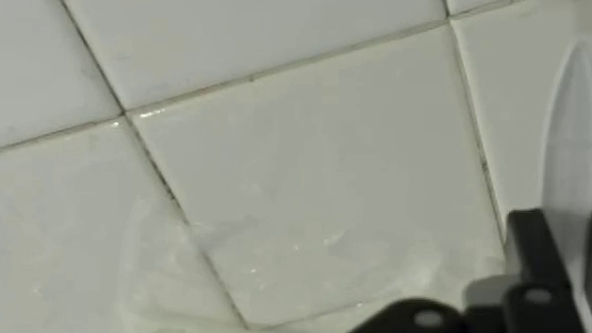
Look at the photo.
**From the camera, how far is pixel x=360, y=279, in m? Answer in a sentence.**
Pixel x=360, y=279 has a depth from the camera of 0.318 m.

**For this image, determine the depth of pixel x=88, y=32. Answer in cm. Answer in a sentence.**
Measured from the camera, pixel x=88, y=32 is 25.6 cm away.

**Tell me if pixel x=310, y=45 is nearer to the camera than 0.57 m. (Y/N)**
Y

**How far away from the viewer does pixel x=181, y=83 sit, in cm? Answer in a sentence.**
Pixel x=181, y=83 has a depth from the camera of 26.7 cm.

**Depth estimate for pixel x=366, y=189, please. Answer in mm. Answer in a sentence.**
In camera coordinates, pixel x=366, y=189 has a depth of 293 mm.

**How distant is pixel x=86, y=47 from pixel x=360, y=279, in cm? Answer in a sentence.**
The 3D distance between pixel x=360, y=279 and pixel x=86, y=47 comes to 13.7 cm.

